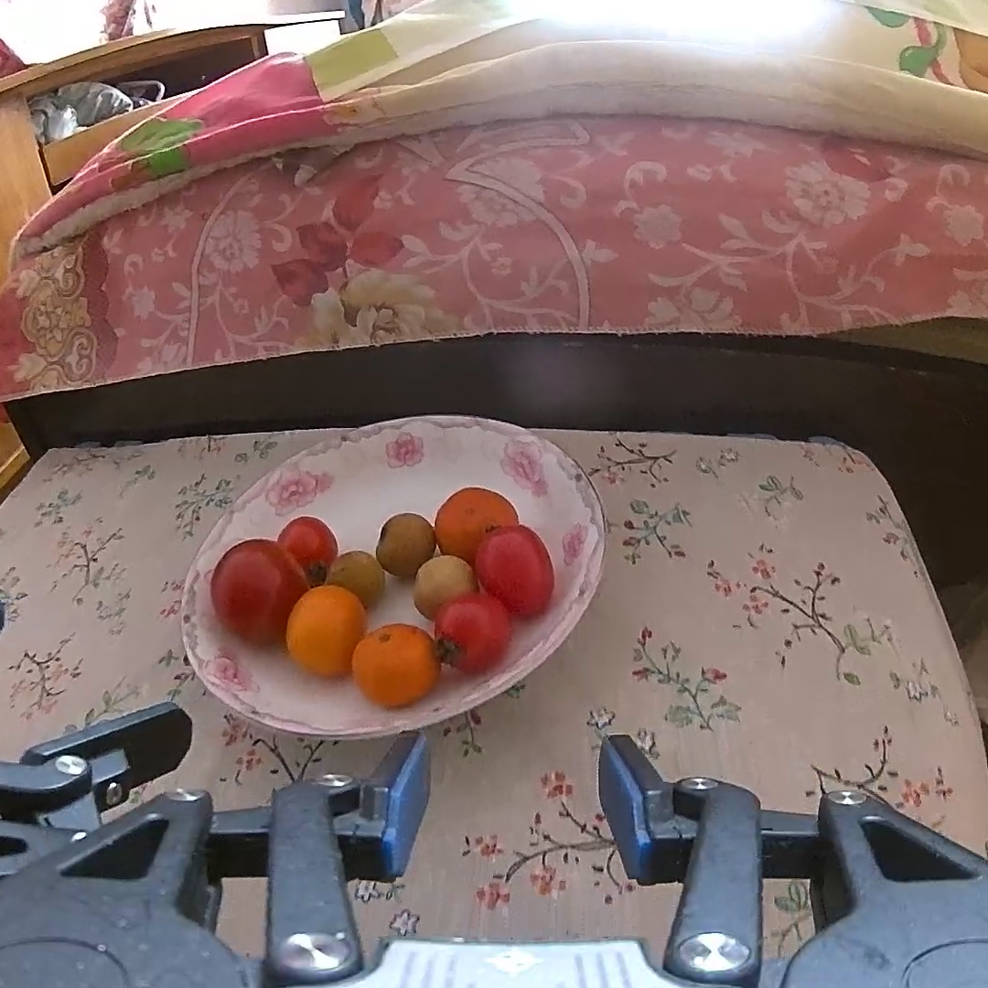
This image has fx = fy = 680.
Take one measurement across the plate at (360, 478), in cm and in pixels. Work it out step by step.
Physical size ≈ 17.9 cm
Edges: (185, 649), (600, 506)
Size in pixels = √((600 − 185)² + (649 − 506)²) = 439 px
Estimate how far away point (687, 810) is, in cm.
9.9
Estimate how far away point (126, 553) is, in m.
0.35
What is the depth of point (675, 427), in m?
0.36
